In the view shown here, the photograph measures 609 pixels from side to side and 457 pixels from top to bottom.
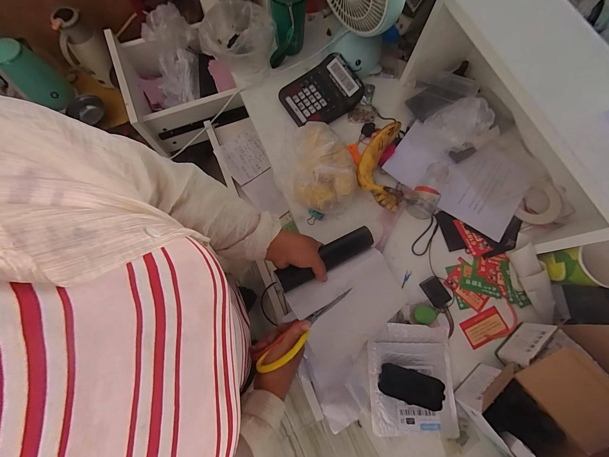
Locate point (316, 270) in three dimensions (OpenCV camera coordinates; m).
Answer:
(0.020, 0.074, 0.457)

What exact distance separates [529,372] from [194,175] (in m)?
0.617

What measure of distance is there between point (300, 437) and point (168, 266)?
137.1 cm

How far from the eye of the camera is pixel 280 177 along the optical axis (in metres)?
0.585

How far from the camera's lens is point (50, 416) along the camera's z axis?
143 millimetres

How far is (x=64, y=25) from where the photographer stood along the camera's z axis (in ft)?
2.808

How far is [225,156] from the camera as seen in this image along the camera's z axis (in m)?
0.724

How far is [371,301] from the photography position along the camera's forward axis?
47.6 cm

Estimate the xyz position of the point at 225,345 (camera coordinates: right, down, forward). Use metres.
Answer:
(-0.078, 0.116, 0.256)

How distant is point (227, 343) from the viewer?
0.261m

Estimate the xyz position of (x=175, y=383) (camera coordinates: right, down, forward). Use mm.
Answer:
(-103, 123, 206)

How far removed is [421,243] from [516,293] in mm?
220

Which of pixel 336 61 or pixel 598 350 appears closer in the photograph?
pixel 598 350

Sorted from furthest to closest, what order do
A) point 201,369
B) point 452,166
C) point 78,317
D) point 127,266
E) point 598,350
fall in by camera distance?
point 452,166, point 598,350, point 201,369, point 127,266, point 78,317

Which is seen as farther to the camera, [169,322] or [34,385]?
[169,322]

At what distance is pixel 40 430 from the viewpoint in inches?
5.45

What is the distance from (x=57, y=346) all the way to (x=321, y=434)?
1.420m

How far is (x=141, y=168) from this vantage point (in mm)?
308

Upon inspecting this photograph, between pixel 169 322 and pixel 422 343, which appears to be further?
pixel 422 343

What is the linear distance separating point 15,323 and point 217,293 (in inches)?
5.28

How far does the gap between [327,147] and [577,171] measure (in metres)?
0.424

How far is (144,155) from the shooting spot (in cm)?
31.9

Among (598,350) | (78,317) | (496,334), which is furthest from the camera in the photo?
(496,334)
